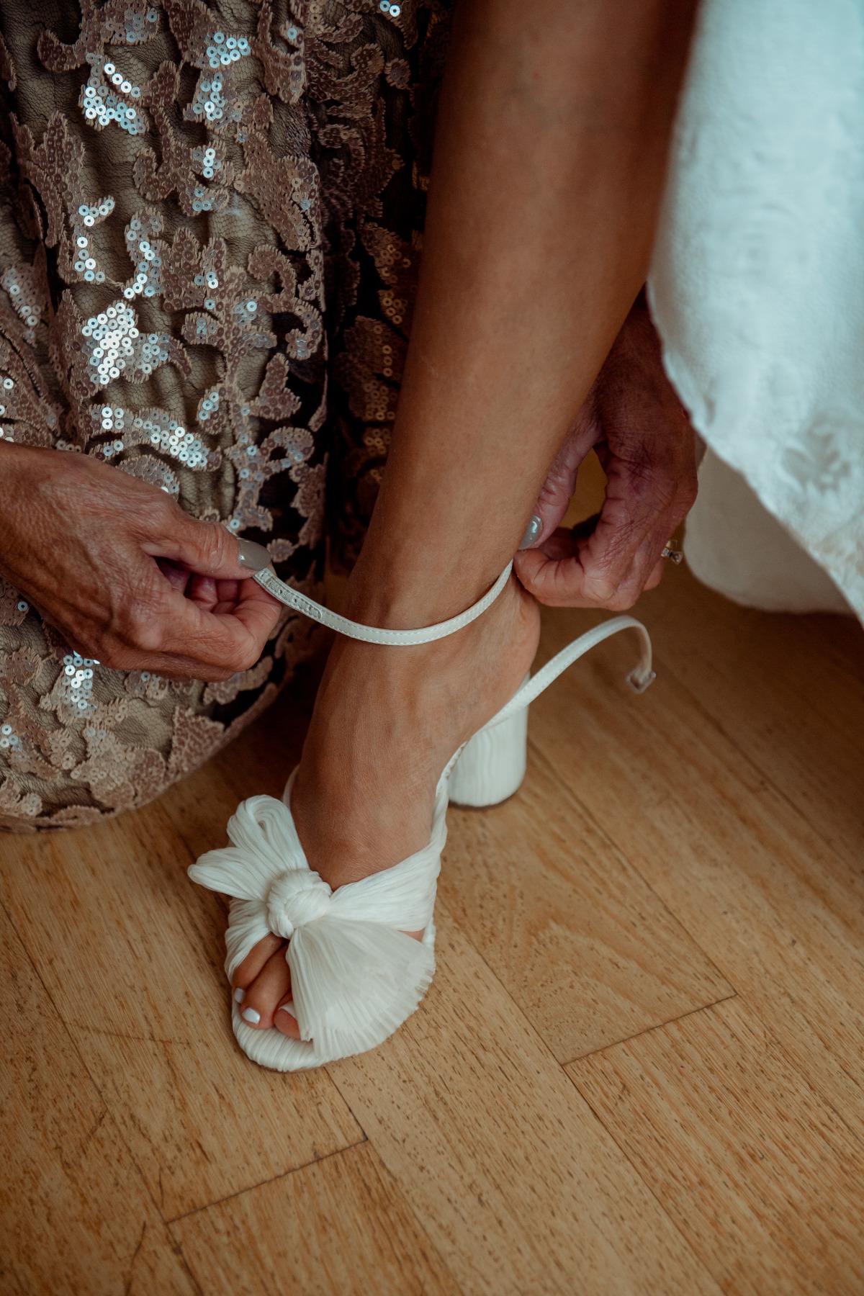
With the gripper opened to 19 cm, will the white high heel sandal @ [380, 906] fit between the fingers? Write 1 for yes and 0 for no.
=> 1
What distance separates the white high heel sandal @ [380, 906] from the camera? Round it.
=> 57 cm
